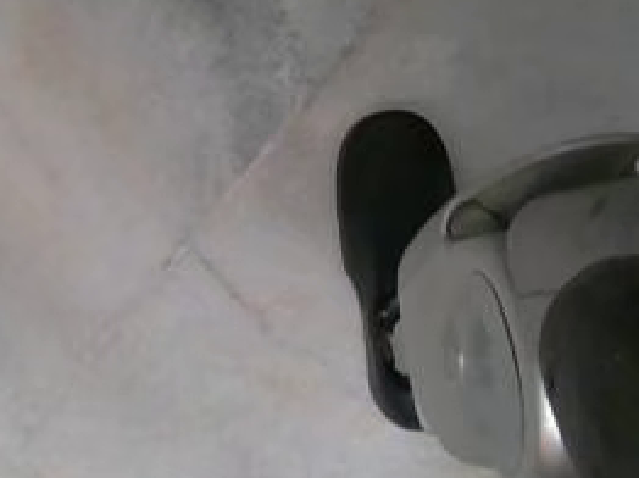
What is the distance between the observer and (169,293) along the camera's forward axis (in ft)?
1.981

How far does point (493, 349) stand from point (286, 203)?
33.4cm

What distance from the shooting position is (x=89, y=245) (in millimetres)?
598

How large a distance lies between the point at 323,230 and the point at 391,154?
61 millimetres

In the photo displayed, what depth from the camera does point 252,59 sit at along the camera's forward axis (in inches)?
23.18

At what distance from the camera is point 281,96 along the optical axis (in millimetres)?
592

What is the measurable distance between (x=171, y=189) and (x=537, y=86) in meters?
0.219

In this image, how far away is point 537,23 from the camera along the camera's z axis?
59.5 cm

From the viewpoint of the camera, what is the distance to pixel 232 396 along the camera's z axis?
0.614 meters

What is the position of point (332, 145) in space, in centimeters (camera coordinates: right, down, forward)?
(0.6, -5.5, 59.8)

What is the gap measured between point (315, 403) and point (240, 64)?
210 mm

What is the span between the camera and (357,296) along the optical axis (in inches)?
23.79

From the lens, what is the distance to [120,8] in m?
0.581

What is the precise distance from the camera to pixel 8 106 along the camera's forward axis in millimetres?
584

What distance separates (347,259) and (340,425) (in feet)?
0.343

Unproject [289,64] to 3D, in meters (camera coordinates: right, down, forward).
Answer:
(-0.019, -0.102, 0.590)

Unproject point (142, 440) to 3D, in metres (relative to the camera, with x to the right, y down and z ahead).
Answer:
(-0.111, 0.127, 0.615)

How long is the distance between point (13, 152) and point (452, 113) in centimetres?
26.1
